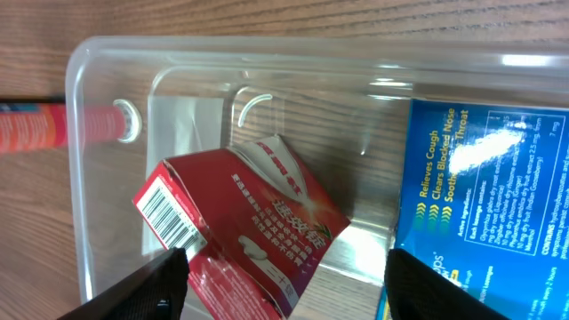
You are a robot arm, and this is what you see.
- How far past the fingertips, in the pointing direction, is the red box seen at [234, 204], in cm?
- 2.6 cm
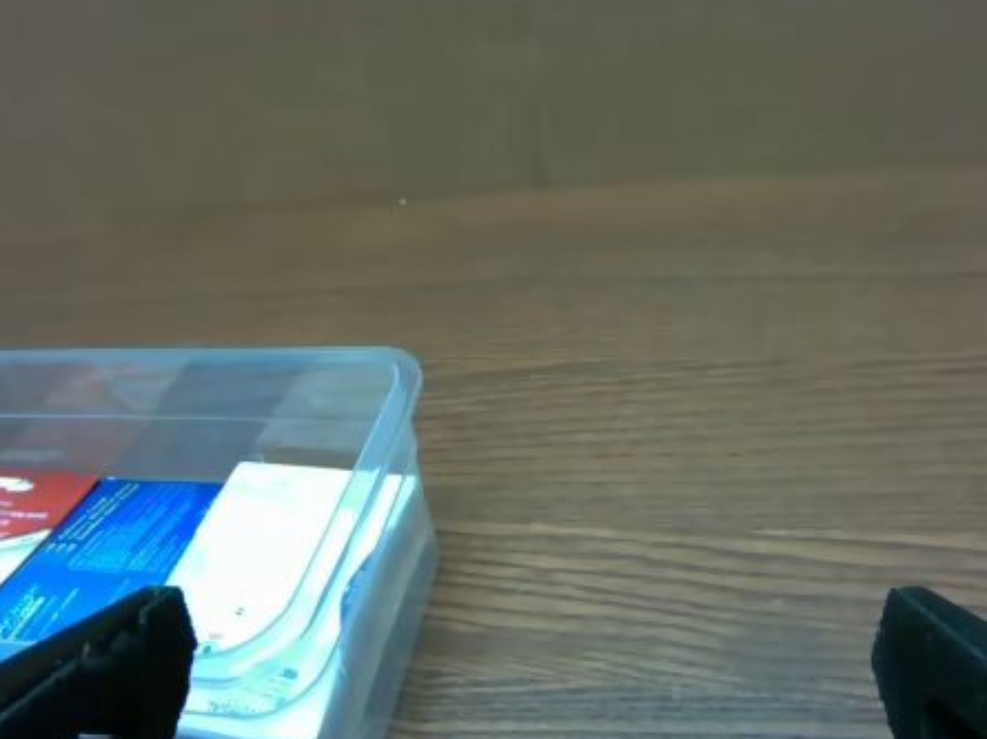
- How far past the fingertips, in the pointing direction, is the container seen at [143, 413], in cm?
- 20.0 cm
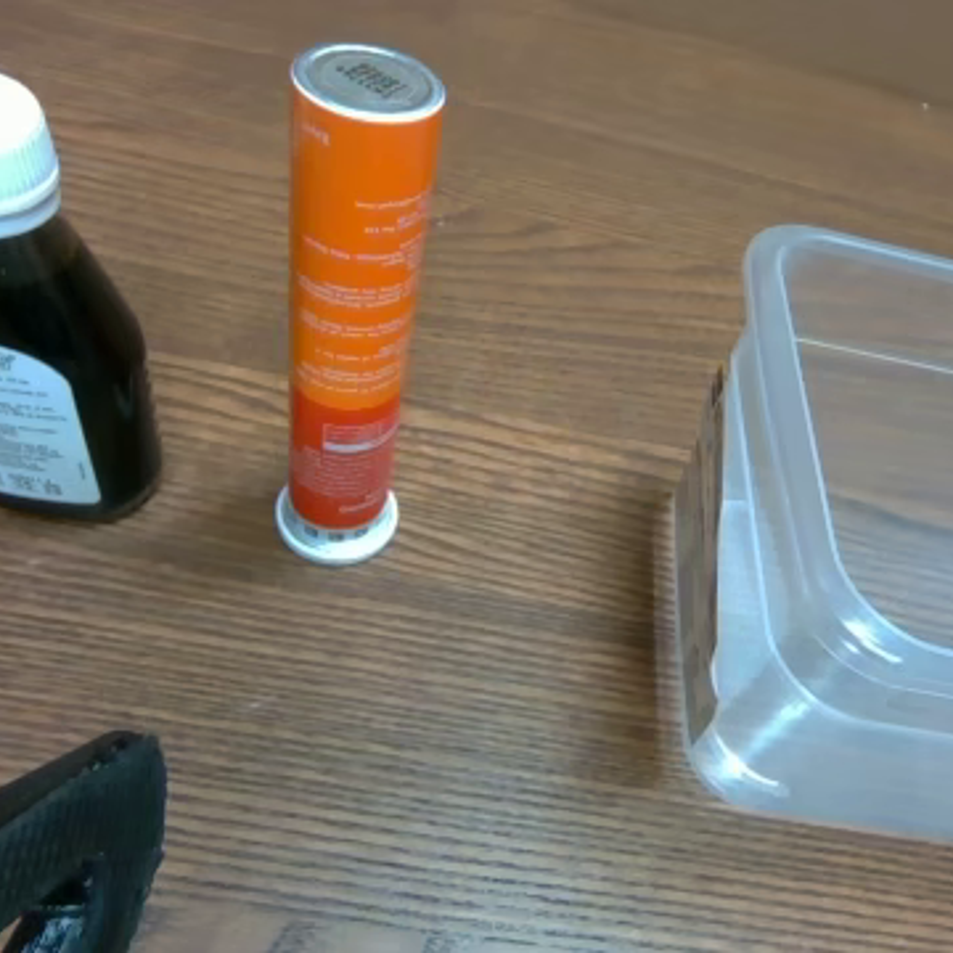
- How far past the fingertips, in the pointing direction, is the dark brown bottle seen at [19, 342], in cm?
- 10.6 cm
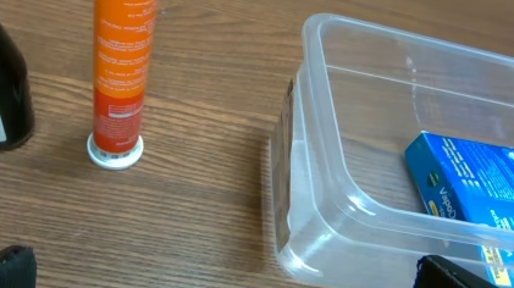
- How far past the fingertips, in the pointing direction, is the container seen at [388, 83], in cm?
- 17.4 cm
